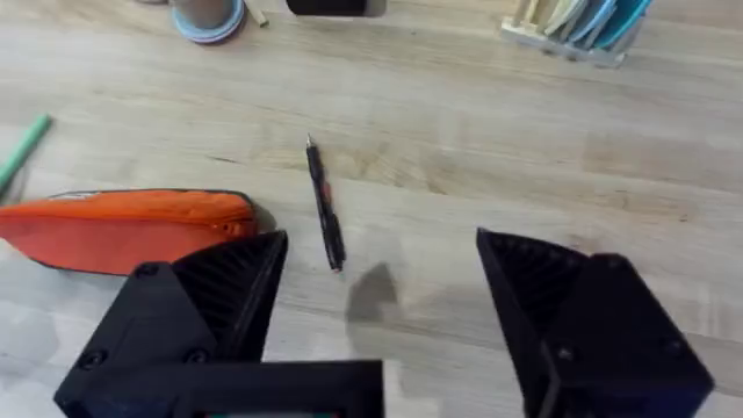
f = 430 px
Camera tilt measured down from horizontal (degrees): 76
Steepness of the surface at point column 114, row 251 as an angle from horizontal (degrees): 53
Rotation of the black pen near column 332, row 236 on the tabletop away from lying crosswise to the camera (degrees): 77
